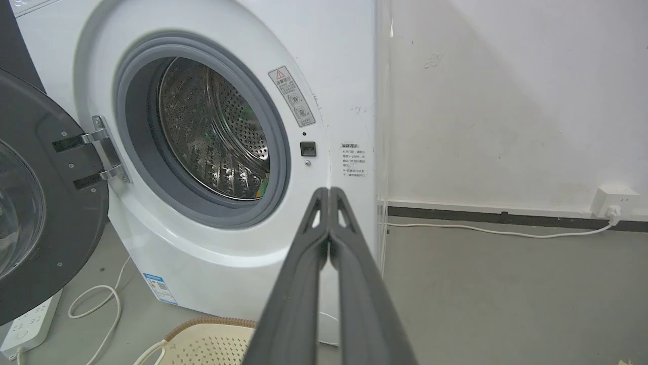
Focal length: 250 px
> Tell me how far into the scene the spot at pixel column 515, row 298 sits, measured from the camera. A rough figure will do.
Depth: 61 cm.
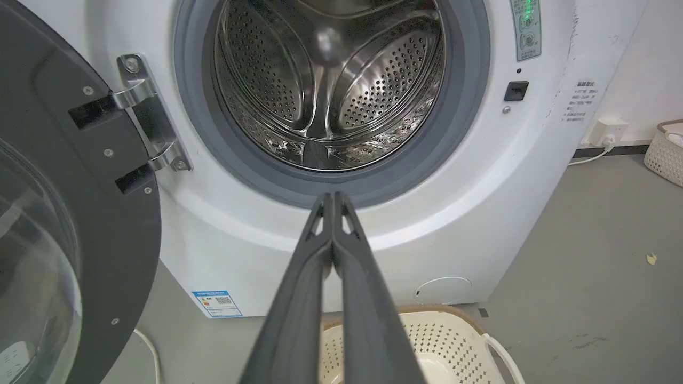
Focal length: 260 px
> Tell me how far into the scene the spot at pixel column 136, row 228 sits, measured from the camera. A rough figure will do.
Depth: 28 cm.
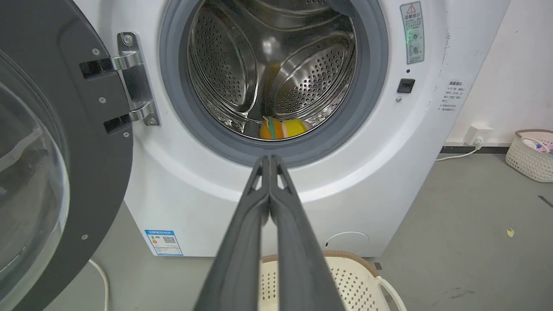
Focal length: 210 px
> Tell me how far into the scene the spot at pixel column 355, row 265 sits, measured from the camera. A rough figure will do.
Depth: 43 cm.
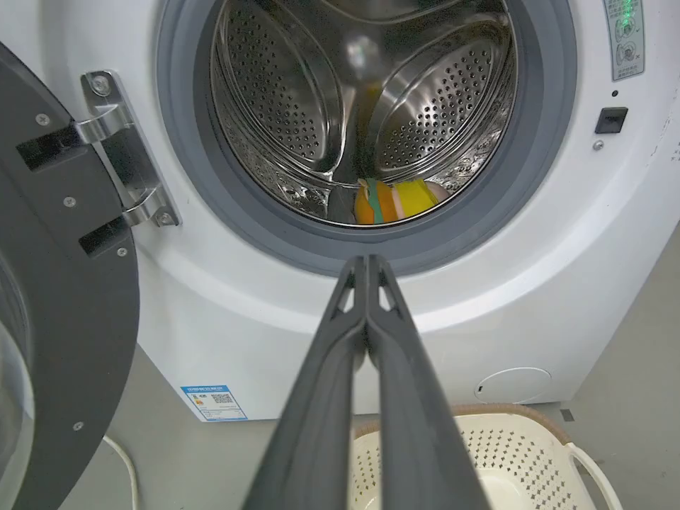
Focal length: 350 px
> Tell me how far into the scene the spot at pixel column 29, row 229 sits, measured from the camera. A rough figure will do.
Depth: 25 cm.
